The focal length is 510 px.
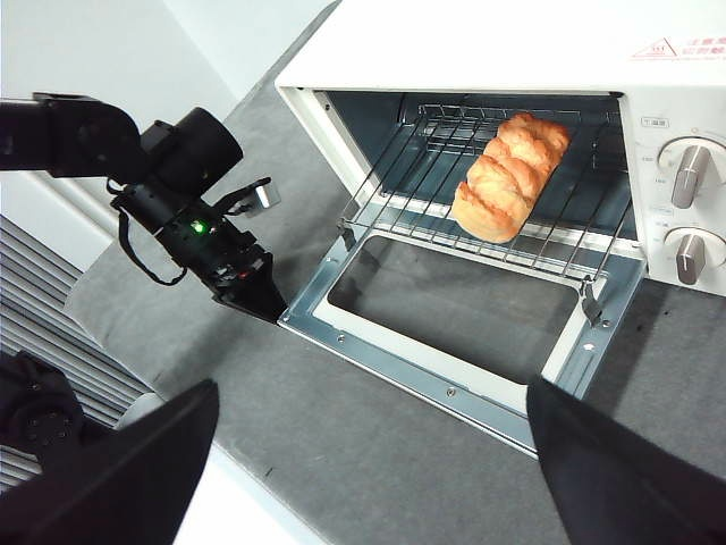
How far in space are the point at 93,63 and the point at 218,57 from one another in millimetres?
329

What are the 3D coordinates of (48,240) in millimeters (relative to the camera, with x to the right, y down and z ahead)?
(-909, -87, 1444)

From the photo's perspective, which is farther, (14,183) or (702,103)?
(14,183)

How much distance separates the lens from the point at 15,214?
53.88 inches

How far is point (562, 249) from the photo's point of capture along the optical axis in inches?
16.63

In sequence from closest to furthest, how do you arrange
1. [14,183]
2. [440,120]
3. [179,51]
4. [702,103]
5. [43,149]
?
[702,103] < [43,149] < [440,120] < [14,183] < [179,51]

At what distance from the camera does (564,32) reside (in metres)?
0.304

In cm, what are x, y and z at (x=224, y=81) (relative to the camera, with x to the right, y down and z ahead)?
(-46.4, -59.5, 161.0)

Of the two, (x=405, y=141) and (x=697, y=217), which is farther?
(x=405, y=141)

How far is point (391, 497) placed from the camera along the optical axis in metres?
0.401

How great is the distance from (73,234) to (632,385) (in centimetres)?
154.4

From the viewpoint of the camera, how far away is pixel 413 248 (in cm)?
54.7

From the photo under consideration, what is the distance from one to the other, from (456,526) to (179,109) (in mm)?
1513

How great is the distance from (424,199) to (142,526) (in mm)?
473

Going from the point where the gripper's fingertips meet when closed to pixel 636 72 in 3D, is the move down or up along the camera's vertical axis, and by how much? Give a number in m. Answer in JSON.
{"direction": "up", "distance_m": 0.130}

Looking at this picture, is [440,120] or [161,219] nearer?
[161,219]

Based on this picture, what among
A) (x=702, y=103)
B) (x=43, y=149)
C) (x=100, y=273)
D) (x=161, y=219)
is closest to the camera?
(x=702, y=103)

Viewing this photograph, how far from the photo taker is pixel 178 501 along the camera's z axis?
102 mm

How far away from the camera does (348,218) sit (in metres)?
0.617

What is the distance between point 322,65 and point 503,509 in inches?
14.52

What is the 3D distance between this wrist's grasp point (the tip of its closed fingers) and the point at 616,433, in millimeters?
53

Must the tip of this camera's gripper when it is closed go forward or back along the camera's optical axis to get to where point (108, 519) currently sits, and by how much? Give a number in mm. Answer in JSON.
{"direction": "back", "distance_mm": 43}

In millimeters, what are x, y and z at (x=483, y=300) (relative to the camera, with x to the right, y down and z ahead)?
(103, 27, 470)

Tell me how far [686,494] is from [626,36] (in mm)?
275

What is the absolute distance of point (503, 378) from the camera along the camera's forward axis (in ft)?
1.311

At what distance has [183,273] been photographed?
0.647m

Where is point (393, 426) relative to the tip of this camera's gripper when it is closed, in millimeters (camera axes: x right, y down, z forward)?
(17, 103, 314)
